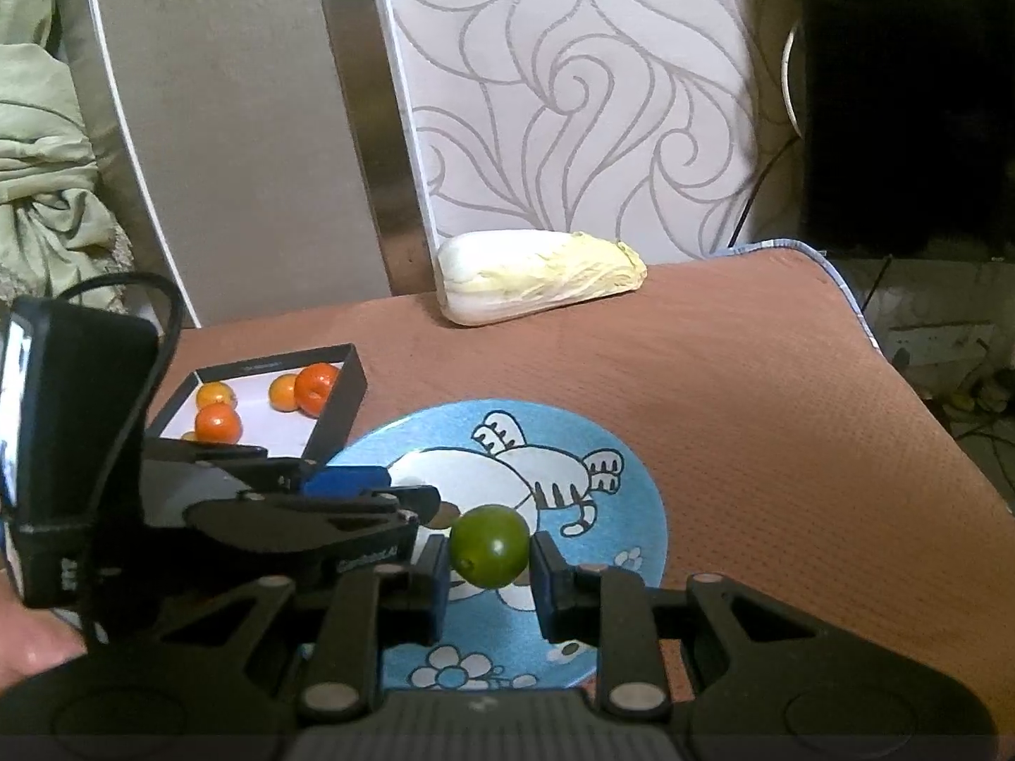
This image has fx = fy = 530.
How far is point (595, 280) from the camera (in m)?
0.462
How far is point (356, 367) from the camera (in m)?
0.405
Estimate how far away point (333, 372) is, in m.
0.391
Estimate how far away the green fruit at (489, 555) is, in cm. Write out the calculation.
Actual size ≈ 2.4 cm
Opposite edges: (489, 504), (489, 588)
Apparent size = 588 − 504 = 84 px
Depth = focal length × actual size ÷ apparent size = 530 × 2.4 ÷ 84 = 15.1 cm
